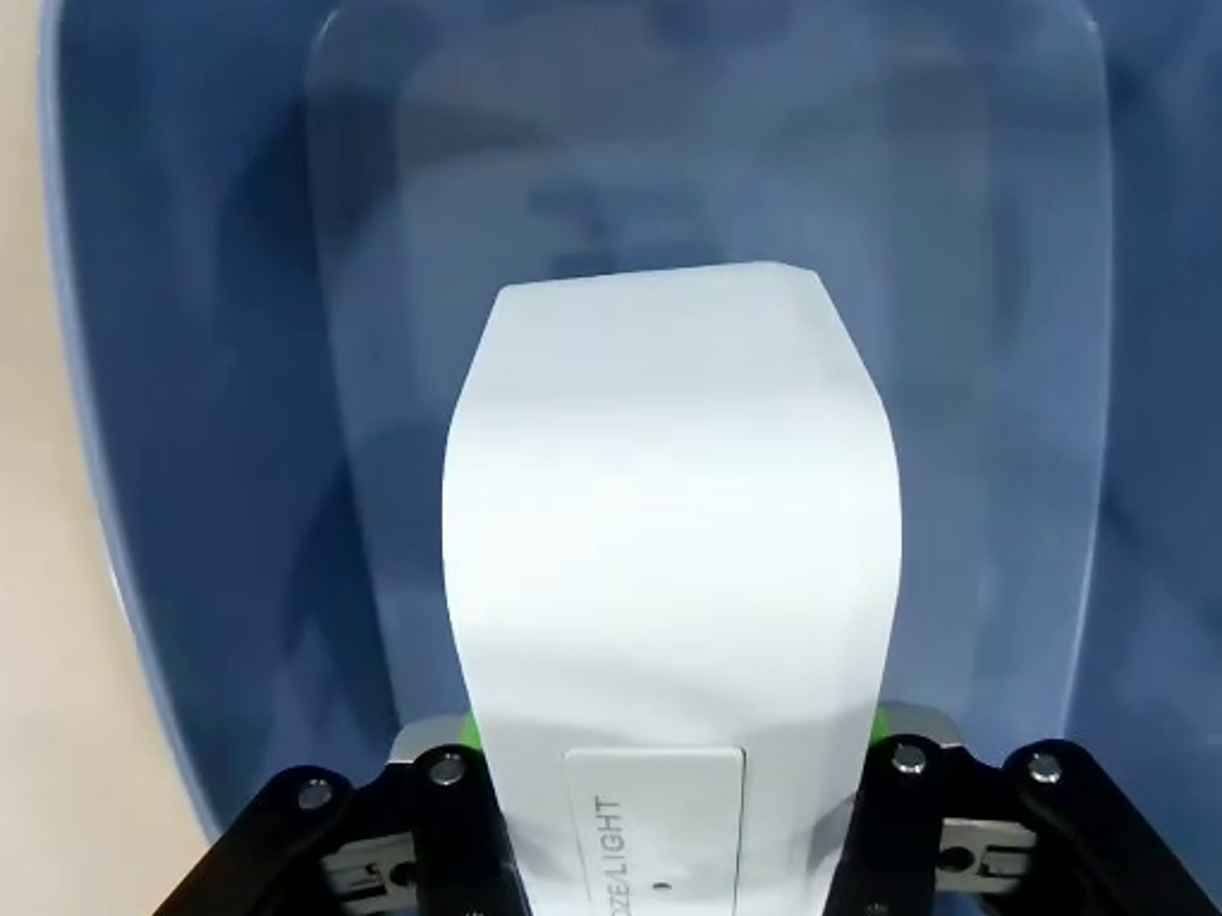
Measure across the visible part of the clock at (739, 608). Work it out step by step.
Actual span ~ 4.6 cm
Endpoints: (454, 634), (897, 594)
Span in the image = sqrt((897 - 454)**2 + (634 - 594)**2) = 445 px
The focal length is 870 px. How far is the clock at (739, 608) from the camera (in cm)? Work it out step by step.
Distance = focal length * actual span / span in the image = 870 * 4.6 / 445 = 9.0 cm
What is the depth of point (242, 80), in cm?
13.6
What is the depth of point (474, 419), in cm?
8.7
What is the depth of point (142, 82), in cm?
10.5
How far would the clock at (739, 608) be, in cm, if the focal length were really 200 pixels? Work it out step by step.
Distance = focal length * actual span / span in the image = 200 * 4.6 / 445 = 2.1 cm
